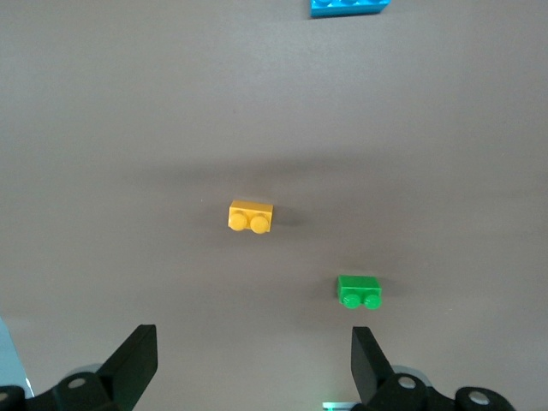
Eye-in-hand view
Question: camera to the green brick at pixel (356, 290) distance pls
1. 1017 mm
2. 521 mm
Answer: 2.

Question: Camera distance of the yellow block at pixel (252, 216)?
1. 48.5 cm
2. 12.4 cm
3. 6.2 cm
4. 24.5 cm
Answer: 1.

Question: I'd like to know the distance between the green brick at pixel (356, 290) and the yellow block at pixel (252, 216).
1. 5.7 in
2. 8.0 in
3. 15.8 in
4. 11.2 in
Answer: 2.

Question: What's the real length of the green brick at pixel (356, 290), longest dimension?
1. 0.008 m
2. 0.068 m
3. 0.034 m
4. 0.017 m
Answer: 2.

